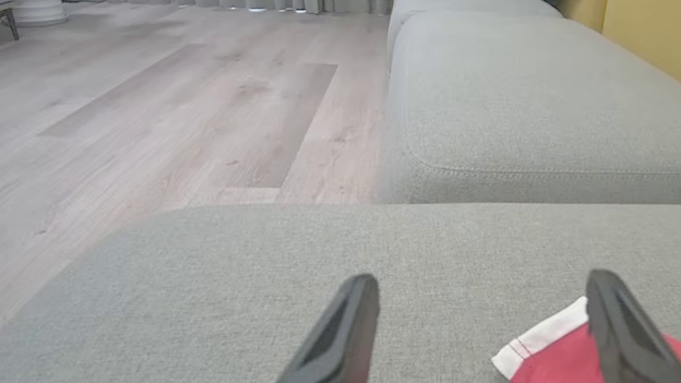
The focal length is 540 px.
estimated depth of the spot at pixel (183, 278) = 40 centimetres
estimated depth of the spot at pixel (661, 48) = 111 centimetres
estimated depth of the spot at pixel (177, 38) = 295 centimetres
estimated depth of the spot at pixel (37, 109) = 199 centimetres
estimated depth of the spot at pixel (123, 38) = 297 centimetres
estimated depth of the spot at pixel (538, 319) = 30 centimetres
